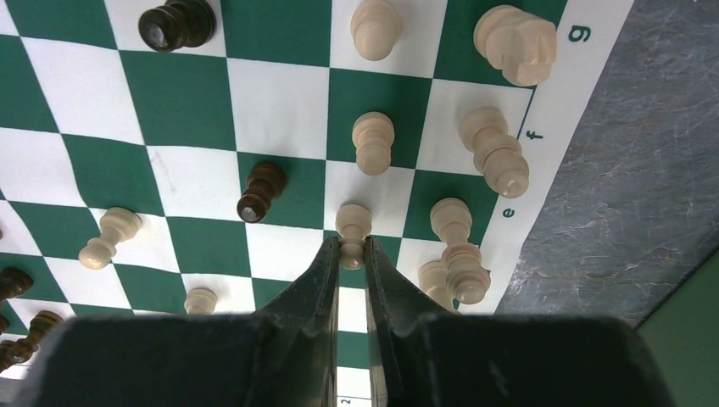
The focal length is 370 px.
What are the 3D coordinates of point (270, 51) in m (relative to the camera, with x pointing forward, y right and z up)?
(0.127, -0.031, 0.054)

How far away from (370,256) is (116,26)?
117 mm

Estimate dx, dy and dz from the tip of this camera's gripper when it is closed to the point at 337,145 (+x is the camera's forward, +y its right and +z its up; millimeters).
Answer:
(-3, -6, 41)

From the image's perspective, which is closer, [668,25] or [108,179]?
[668,25]

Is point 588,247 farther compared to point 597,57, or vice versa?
point 588,247

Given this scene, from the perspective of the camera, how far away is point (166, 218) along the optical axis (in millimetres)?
171

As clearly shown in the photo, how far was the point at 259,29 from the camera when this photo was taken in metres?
0.124

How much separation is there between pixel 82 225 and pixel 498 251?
0.202m

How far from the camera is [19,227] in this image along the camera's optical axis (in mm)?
180

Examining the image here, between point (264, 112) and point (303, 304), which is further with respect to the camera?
point (264, 112)

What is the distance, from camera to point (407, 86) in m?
0.132

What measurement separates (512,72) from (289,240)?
0.120 meters

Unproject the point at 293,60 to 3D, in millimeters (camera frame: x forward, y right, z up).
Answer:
(129, -23, 51)

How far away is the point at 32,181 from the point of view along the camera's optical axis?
0.163 meters

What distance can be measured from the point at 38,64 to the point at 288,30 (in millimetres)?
95

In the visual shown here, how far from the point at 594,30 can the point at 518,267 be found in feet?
0.354

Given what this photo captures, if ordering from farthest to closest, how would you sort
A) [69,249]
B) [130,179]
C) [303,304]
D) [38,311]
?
[38,311] > [69,249] > [130,179] > [303,304]

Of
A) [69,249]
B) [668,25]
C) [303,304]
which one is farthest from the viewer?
[69,249]

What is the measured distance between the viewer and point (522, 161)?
0.108 m

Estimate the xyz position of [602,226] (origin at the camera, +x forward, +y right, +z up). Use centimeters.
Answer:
(16.5, 11.1, -1.0)

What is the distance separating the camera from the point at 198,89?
136mm

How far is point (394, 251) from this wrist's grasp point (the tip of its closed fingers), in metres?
0.034

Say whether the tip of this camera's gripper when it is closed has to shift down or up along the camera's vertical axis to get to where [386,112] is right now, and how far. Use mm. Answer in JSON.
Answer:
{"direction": "up", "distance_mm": 52}

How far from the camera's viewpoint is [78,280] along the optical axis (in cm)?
20.0

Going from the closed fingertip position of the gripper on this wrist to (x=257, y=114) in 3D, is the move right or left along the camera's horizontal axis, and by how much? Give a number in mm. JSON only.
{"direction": "left", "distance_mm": 37}

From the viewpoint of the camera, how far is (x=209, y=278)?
194mm

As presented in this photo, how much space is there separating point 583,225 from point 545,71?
0.100 m
